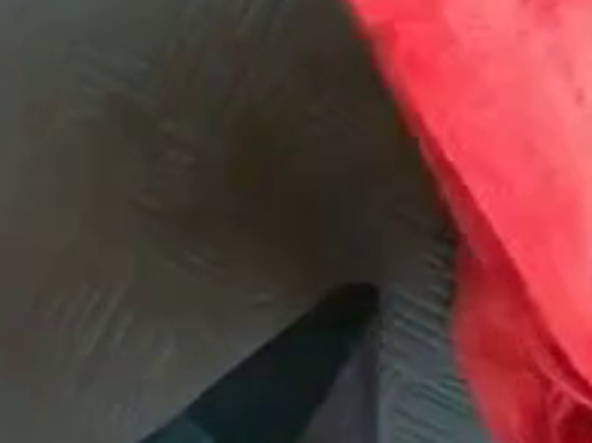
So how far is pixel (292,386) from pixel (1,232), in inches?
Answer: The estimated distance from pixel (1,232) to pixel (292,386) is 1.8 inches.
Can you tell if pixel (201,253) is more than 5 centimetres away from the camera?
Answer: Yes.
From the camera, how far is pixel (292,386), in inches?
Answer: In this image, the depth of pixel (292,386) is roughly 3.1 inches.
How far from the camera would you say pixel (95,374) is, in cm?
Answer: From where the picture was taken, pixel (95,374) is about 11.7 centimetres away.
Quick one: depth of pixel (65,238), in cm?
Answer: Measured from the camera, pixel (65,238) is 11.2 centimetres away.
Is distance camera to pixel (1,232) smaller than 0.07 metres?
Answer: No.
